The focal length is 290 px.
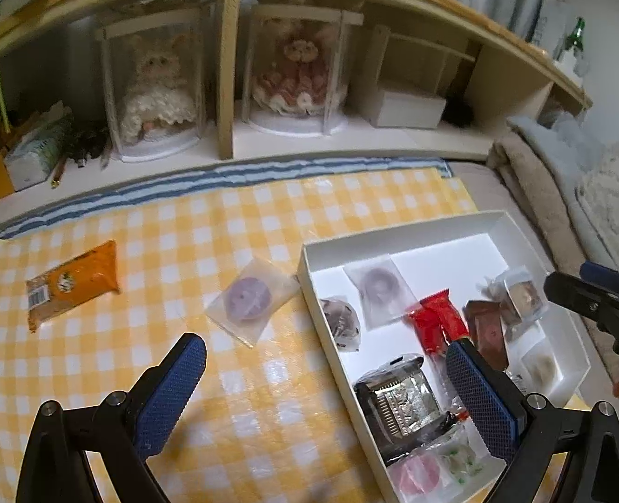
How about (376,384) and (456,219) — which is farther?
(456,219)

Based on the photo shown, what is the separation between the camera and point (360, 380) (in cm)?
23.1

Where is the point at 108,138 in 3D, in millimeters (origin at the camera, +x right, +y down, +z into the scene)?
(-330, -183, 378)

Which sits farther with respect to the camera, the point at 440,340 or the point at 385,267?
the point at 385,267

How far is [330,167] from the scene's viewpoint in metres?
0.388

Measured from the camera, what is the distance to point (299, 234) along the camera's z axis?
0.321 meters

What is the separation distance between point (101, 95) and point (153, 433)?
0.616 meters

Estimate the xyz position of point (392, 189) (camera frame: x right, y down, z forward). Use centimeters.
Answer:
(11.1, -8.4, 38.6)

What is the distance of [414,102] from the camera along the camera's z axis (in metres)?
0.493

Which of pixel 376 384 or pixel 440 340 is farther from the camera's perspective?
pixel 440 340

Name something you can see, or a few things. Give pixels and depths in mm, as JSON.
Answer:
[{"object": "checked cloth", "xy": [250, 395], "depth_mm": 219}, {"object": "orange packet", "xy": [73, 286], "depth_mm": 209}]

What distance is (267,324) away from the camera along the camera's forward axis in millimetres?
258

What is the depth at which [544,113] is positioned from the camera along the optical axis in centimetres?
54.1

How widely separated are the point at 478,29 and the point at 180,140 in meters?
0.486

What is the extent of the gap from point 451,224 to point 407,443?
0.254m

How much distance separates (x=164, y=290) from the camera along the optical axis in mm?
256

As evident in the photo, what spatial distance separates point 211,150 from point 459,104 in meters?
0.676

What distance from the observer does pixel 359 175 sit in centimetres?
38.2
